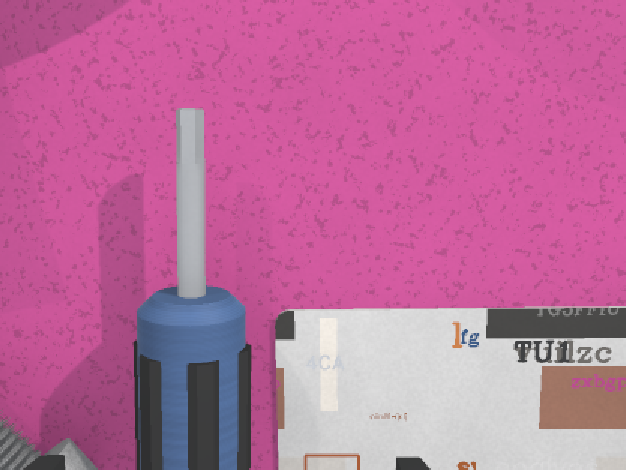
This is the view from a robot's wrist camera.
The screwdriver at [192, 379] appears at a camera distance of one hundred ten millimetres.
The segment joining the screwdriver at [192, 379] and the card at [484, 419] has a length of sixty-four millimetres.
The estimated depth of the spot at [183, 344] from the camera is one hundred ten millimetres.
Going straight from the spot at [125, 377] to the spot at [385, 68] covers eighty-five millimetres.
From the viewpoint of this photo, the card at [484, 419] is one hundred thirty-four millimetres away.
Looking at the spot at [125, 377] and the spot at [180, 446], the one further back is the spot at [125, 377].
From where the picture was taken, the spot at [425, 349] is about one hundred thirty-two millimetres away.
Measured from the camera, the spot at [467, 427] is one hundred thirty-five millimetres away.
